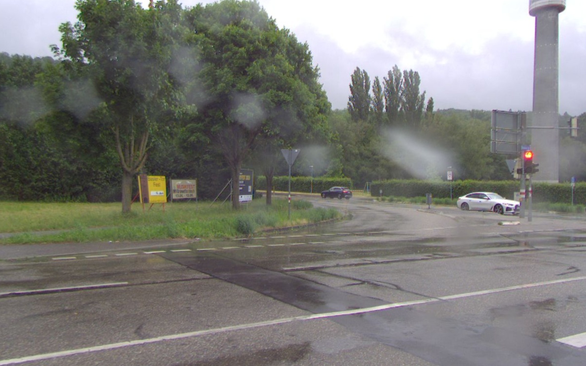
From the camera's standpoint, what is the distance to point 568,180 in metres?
51.6

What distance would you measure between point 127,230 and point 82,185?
31889 mm

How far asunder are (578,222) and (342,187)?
43.4m

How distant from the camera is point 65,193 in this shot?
40.4 m

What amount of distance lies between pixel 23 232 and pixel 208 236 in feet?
16.7

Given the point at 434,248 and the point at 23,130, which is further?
the point at 23,130

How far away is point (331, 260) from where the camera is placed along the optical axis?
32.9ft

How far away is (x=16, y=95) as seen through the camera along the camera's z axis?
137 feet

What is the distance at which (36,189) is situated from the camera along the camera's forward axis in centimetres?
3870

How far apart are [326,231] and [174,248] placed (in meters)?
10.1

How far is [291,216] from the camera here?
1959 centimetres

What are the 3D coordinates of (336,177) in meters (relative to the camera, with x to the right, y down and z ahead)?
(7.07, -0.75, 78.93)

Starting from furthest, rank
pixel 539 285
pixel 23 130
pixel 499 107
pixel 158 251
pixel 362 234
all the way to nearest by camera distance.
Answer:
pixel 23 130, pixel 499 107, pixel 362 234, pixel 158 251, pixel 539 285

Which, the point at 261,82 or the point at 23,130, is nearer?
the point at 261,82

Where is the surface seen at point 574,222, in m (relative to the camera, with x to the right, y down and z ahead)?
(12.76, 1.74, 22.79)

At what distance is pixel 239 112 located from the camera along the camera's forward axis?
23.9 metres

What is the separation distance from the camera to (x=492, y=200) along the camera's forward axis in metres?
33.7

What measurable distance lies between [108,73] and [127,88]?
88 cm

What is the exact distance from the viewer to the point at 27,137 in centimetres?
4062

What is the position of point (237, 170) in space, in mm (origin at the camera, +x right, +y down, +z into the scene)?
(-3309, -725, 28584)

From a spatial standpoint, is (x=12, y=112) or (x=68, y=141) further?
(x=12, y=112)

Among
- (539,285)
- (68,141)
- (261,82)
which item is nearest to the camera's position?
(539,285)

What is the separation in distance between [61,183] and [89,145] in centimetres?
2515
